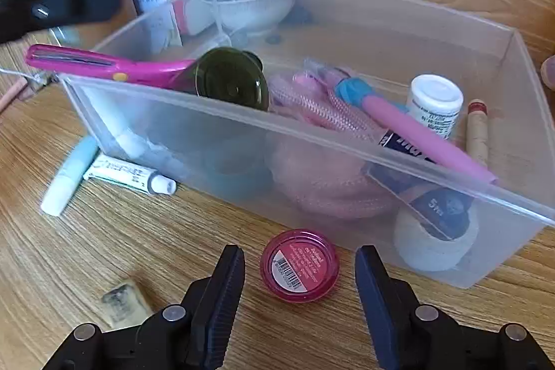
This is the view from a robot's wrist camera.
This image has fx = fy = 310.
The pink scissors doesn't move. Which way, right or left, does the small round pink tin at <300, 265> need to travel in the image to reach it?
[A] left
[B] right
A
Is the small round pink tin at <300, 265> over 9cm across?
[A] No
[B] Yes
A
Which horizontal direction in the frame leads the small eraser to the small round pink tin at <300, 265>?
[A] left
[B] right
B
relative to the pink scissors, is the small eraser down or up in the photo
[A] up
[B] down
B
